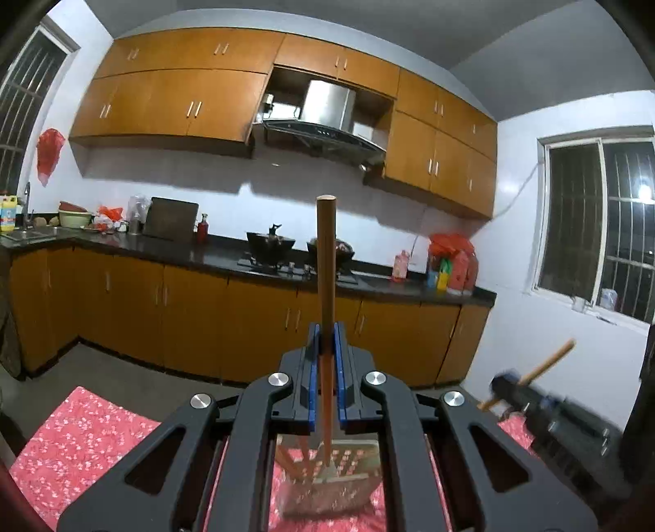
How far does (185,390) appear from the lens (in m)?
1.185

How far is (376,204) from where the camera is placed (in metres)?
1.974

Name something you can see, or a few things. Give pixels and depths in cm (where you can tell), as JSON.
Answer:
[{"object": "perforated utensil holder", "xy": [332, 487]}, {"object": "wooden chopstick", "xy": [326, 262], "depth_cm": 8.9}]

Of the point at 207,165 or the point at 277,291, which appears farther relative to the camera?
the point at 207,165

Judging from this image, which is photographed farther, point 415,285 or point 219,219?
point 415,285

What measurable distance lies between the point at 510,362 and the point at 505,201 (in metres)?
1.304

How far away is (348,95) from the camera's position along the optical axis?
1481 mm

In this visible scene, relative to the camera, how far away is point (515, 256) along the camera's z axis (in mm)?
1564

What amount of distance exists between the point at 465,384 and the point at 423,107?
7.567 ft

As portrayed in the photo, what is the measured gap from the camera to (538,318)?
1.271m

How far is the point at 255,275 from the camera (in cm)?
128.4

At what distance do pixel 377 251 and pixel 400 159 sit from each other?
767mm

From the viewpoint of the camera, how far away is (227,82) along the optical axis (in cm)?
122.7

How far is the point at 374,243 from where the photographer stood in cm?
201.2

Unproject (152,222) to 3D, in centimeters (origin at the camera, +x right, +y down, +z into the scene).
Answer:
(-128.9, -32.5, 152.9)

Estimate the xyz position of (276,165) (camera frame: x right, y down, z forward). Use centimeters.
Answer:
(-37.8, -75.2, 175.7)

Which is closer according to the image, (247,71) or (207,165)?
(247,71)

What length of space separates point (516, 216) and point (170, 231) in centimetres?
266.5
